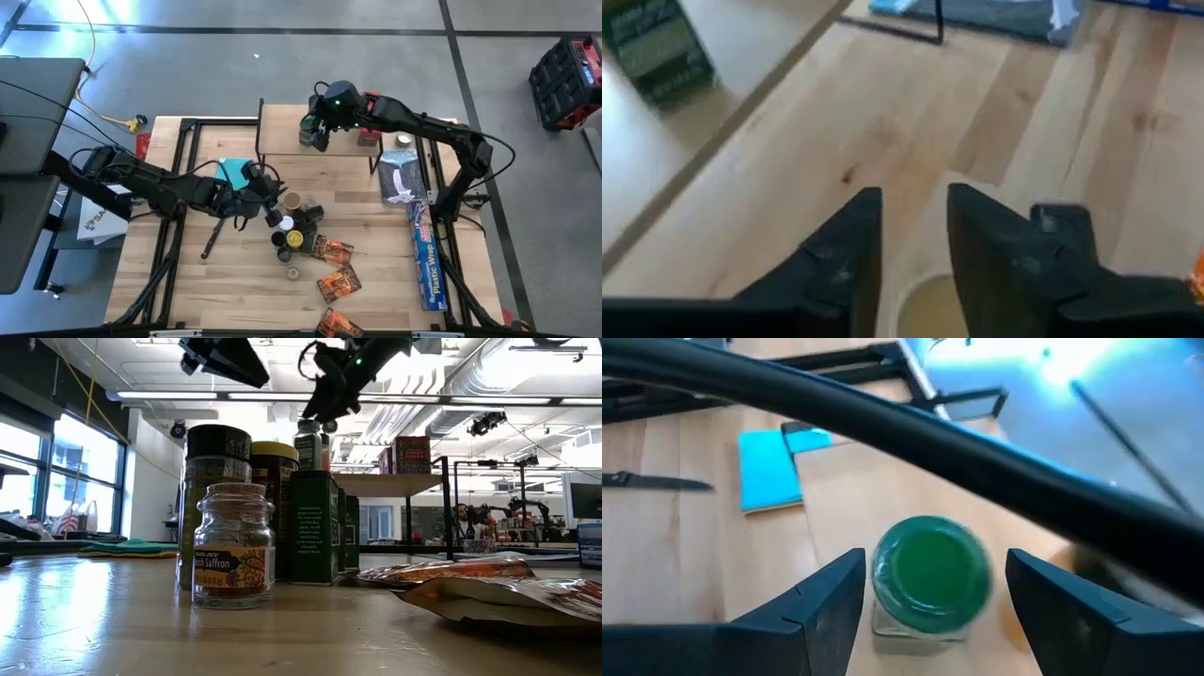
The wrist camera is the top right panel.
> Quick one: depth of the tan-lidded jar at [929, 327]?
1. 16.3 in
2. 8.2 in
2
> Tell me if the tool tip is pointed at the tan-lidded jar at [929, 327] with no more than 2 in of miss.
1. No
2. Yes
1
